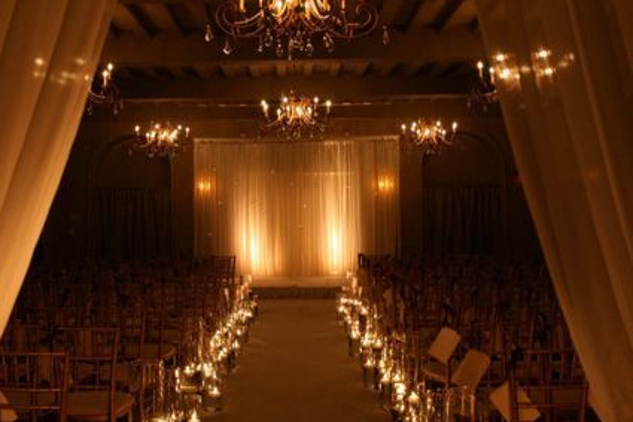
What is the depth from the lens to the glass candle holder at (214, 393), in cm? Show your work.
Edges: (213, 377), (213, 412)
Physical size across the view ≈ 28.7 cm
Size in the image = 412 − 377 = 35 px
Focal length ≈ 830 px
Depth = focal length × physical size / size in the image = 830 × 28.7 / 35 = 680.6 cm
